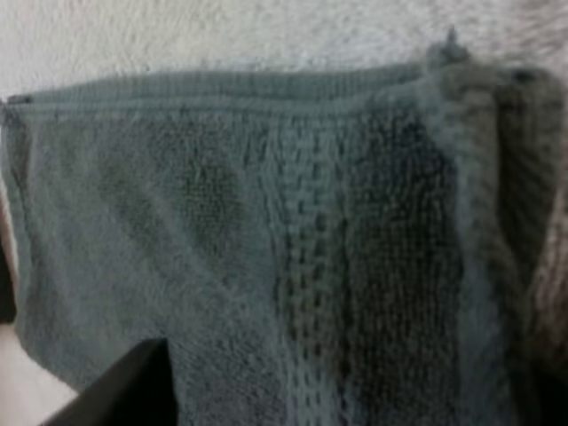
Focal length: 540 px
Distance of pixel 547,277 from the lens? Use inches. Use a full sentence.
From the viewpoint of this photo, pixel 547,277 is 3.7 inches away.

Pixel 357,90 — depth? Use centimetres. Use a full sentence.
In this image, the depth of pixel 357,90 is roughly 11.0 centimetres.

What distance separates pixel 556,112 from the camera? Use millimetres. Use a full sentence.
The distance between the lens and pixel 556,112 is 85 millimetres.

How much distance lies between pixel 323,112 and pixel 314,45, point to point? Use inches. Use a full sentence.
A string stretched from pixel 323,112 to pixel 314,45 would measure 0.6 inches.

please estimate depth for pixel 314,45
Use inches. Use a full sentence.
From the lens, pixel 314,45 is about 4.6 inches away.

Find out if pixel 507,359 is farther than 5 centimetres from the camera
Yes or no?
Yes.

